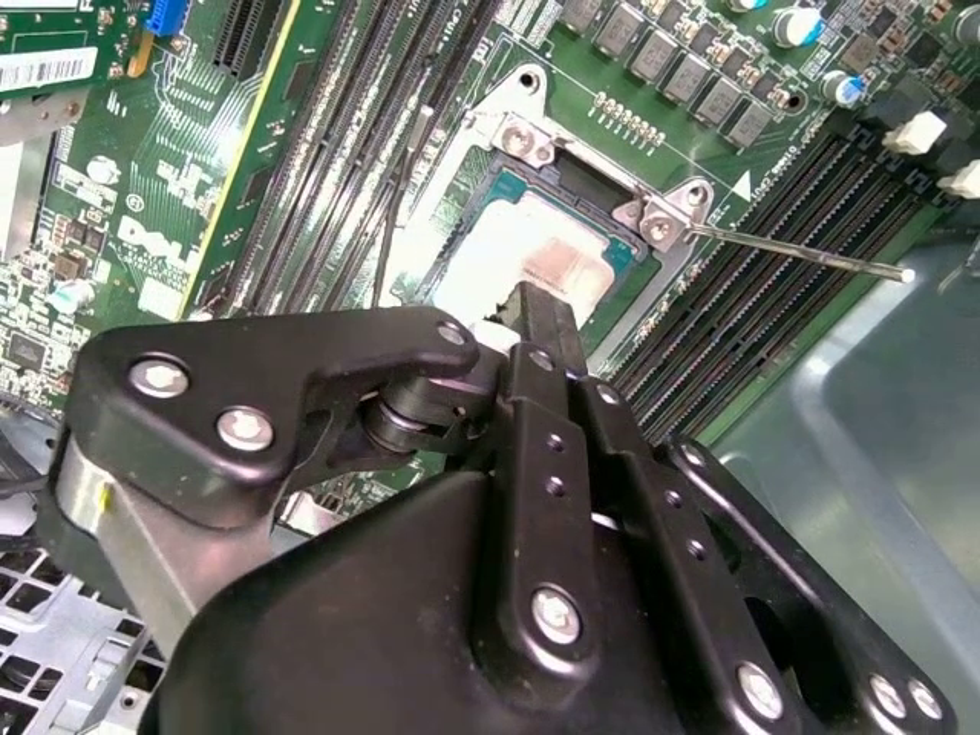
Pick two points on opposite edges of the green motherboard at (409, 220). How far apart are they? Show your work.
Actual span ≈ 26.8 cm
Endpoints: (35, 220), (937, 220)
Span in the image = 937 - 35 = 902 px
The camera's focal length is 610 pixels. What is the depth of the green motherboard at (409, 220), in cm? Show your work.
Depth = focal length · actual span / span in the image = 610 · 26.8 / 902 = 18.1 cm
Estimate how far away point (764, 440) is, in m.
0.20
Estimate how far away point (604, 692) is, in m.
0.07
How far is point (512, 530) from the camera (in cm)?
7.3
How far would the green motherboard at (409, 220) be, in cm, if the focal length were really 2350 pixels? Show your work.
Depth = focal length · actual span / span in the image = 2350 · 26.8 / 902 = 69.8 cm
